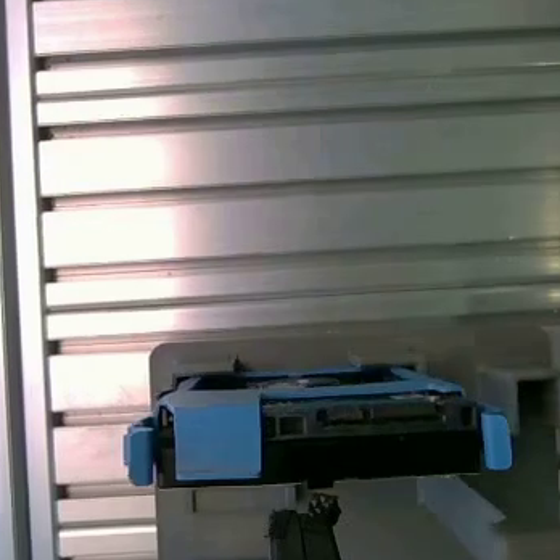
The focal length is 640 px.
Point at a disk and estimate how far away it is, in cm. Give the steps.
Position in the image: (311, 435)
Endpoints: (134, 423), (507, 423)
Size in the image = 507 - 134 = 373 px
True size ≈ 11.3 cm
Distance from the camera = focal length × true size / size in the image = 640 × 11.3 / 373 = 19.4 cm
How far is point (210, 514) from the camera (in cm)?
33.6
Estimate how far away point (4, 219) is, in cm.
35.4
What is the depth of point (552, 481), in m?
0.344
